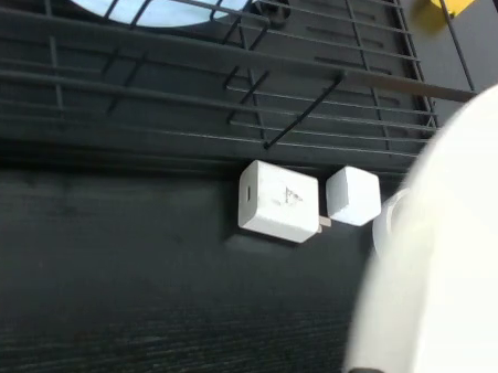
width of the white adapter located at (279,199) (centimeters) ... 6
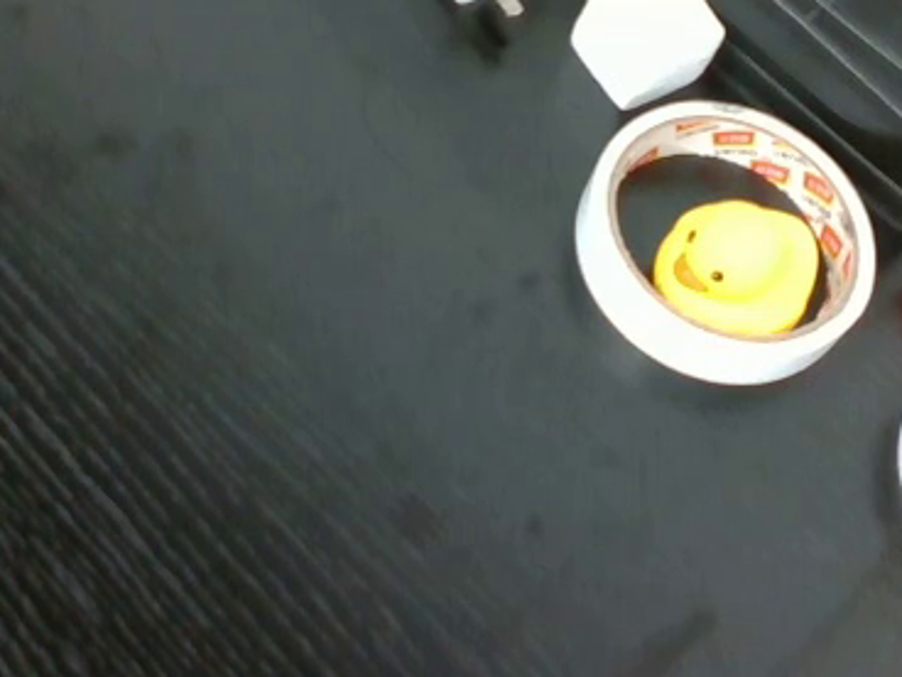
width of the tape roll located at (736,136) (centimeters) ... 9
